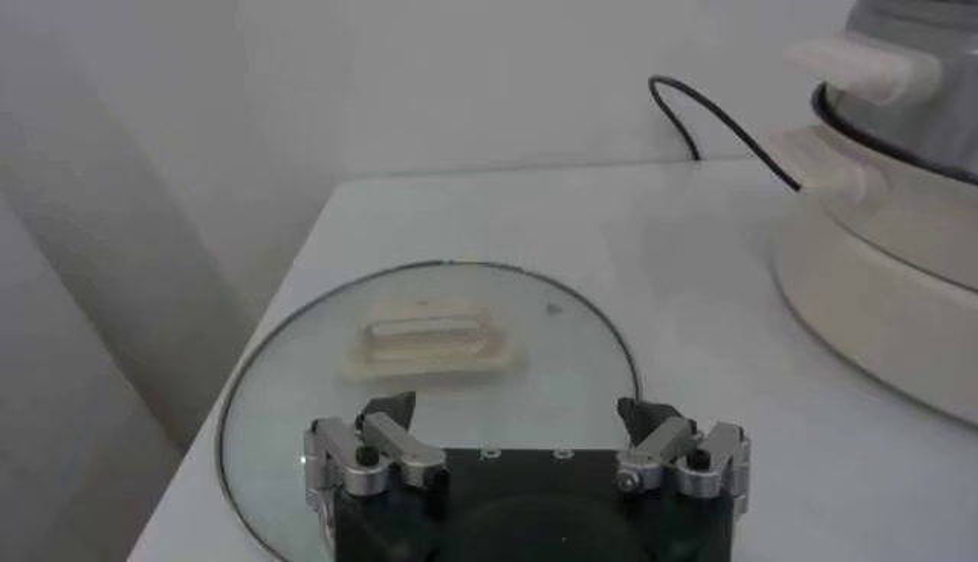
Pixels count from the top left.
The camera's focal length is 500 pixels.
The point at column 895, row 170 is 0.144 metres above the work surface.
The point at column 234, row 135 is 0.061 metres above the work surface.
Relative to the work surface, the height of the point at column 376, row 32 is 0.163 metres.
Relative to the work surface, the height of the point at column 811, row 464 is 0.000 metres.
